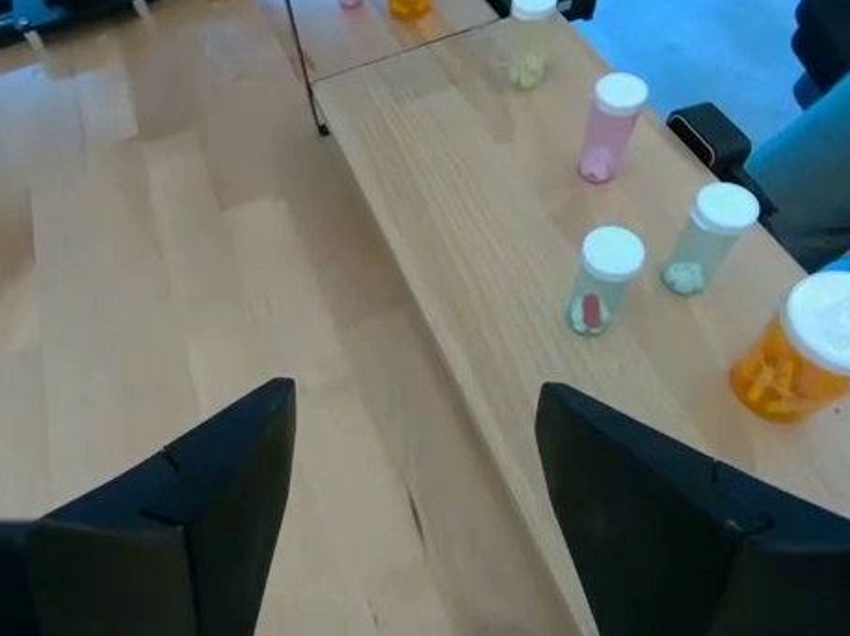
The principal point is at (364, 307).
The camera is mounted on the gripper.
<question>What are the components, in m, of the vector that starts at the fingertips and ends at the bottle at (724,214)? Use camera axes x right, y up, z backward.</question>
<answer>0.152, 0.061, -0.160</answer>
